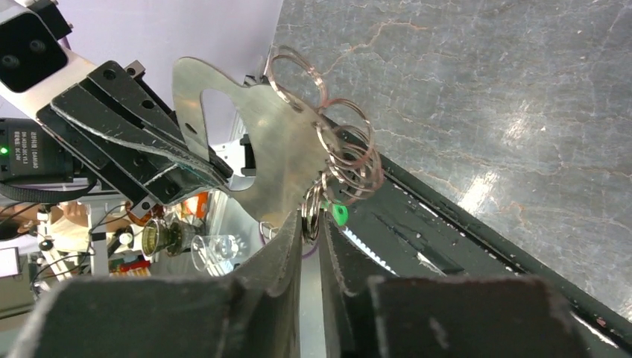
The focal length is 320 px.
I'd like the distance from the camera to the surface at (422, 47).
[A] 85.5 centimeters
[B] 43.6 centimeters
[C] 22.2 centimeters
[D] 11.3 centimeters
B

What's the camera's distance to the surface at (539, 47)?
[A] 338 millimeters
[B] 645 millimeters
A

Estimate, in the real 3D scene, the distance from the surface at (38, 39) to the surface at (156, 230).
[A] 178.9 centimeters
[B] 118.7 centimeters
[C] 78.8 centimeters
C

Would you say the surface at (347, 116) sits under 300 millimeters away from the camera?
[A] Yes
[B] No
B

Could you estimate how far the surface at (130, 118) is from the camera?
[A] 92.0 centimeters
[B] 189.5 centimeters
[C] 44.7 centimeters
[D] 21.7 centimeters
D

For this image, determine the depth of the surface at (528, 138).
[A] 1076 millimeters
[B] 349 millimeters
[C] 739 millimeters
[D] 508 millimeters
B

